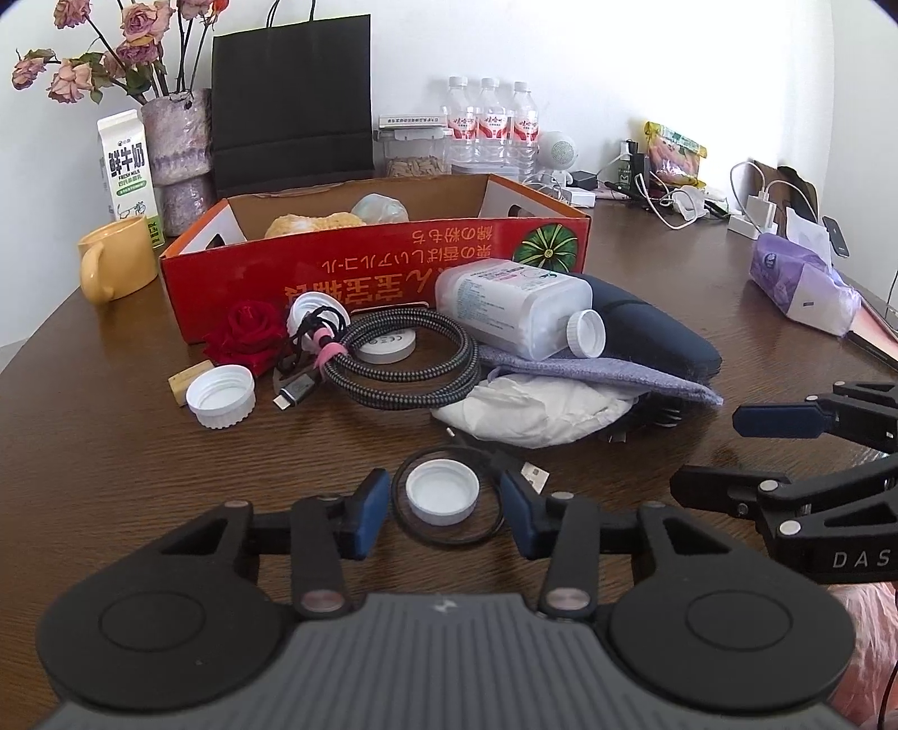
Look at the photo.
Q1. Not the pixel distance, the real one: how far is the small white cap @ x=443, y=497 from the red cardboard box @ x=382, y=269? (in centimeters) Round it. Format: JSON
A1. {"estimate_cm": 18}

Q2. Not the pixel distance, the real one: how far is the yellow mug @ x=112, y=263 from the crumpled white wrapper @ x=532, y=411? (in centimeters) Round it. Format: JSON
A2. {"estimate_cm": 45}

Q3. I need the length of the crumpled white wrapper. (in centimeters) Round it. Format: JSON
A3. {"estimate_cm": 8}

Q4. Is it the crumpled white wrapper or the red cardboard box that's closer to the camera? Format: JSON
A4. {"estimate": "crumpled white wrapper"}

